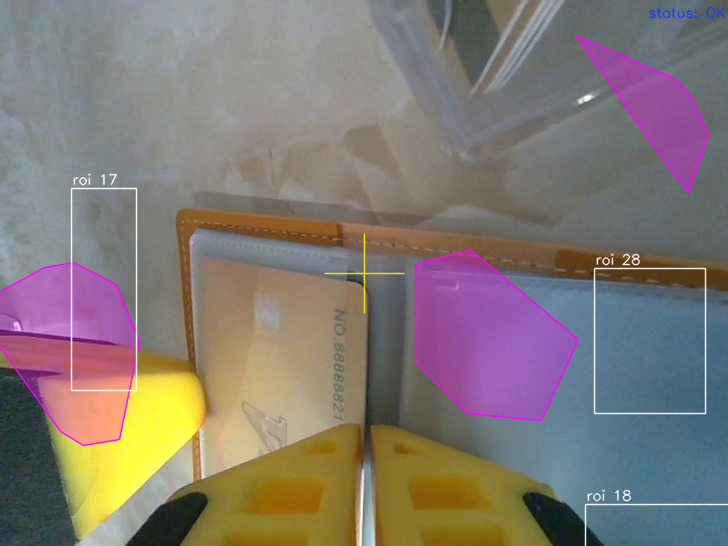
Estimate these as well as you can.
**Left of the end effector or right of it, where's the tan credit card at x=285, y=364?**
left

